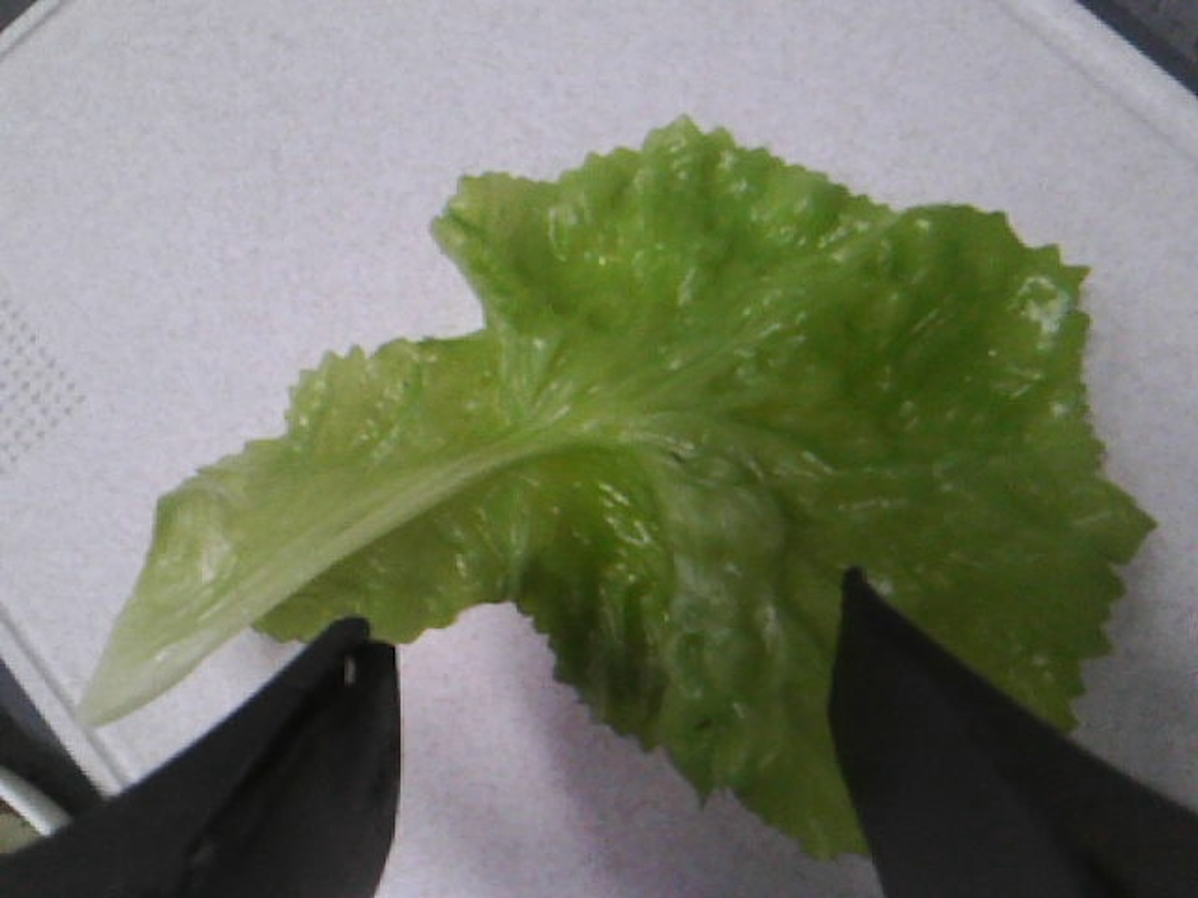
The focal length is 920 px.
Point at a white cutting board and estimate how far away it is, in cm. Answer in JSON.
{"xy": [227, 173], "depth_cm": 19.5}
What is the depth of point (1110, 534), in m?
0.148
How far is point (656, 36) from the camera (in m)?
0.191
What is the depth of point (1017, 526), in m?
0.145
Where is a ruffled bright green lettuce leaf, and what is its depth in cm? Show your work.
Position in the image: (745, 382)
Opposite edges: (294, 400), (1127, 558)
Size in pixels = sqrt((1127 - 294)**2 + (558 - 400)**2) = 848 px
True size ~ 14.4 cm
Distance = focal length * true size / size in pixels = 920 * 14.4 / 848 = 15.6 cm
